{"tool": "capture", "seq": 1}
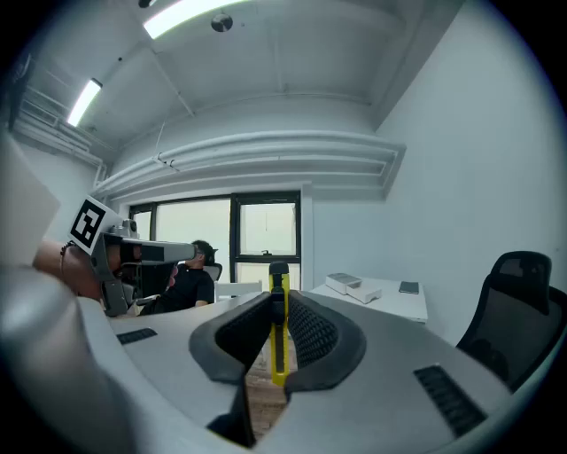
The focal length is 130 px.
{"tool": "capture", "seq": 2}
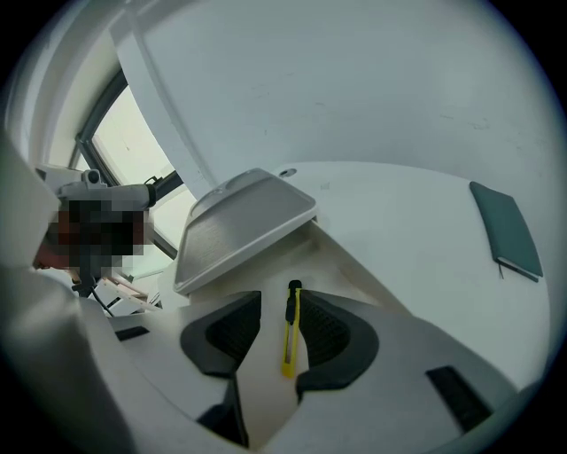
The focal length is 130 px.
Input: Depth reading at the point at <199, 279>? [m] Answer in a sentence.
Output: The distance from the camera to the point at <199, 279> is 0.12 m.
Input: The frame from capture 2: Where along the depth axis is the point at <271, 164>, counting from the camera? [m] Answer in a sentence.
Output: By my estimate, the point at <271, 164> is 0.55 m from the camera.
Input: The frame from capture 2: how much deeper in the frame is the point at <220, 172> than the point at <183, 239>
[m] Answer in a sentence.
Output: The point at <220, 172> sits deeper in the scene than the point at <183, 239>, by 0.35 m.
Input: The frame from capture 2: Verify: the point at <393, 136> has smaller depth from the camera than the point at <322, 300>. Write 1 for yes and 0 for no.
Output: 0
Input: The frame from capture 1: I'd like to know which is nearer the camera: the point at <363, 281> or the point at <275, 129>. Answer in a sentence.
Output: In the depth comparison of the point at <363, 281> and the point at <275, 129>, the closer one is the point at <363, 281>.
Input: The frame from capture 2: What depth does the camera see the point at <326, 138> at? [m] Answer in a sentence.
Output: The point at <326, 138> lies at roughly 0.50 m from the camera.
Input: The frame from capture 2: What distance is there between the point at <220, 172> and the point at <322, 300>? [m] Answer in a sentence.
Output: In the real scene, the point at <220, 172> and the point at <322, 300> are separated by 0.62 m, point to point.
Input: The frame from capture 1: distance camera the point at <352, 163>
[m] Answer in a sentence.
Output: From the lens, the point at <352, 163> is about 1.43 m away.
